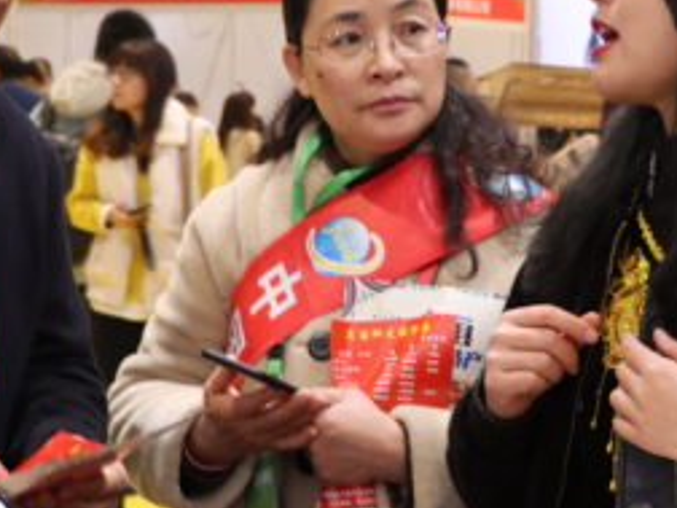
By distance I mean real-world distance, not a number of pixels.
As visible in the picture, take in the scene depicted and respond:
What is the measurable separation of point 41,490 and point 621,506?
640 millimetres

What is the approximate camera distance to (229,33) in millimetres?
10158

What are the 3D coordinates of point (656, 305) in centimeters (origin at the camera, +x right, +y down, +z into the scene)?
(33, 5, 167)

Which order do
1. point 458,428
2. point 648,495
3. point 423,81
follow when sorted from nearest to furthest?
point 648,495 < point 458,428 < point 423,81

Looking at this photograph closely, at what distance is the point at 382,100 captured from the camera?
2286 mm

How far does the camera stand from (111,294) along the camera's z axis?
6182 millimetres

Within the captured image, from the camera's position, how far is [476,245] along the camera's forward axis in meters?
2.25

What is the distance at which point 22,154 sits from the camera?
83.5 inches

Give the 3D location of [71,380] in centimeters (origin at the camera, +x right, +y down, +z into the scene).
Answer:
(-35, 16, 213)

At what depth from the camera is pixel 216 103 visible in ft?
34.0

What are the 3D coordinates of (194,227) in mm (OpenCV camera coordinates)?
(-213, -40, 2416)

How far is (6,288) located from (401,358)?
0.53 meters

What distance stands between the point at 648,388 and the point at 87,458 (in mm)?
533

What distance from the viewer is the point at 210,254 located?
2.37 meters

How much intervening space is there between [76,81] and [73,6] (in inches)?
159

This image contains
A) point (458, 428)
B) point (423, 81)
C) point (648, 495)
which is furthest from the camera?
point (423, 81)

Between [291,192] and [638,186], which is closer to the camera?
[638,186]

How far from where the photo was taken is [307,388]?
2.14 metres

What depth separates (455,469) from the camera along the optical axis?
1933 mm

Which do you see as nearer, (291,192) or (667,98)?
(667,98)

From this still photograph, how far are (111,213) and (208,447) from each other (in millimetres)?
4108

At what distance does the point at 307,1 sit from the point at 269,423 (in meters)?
0.67
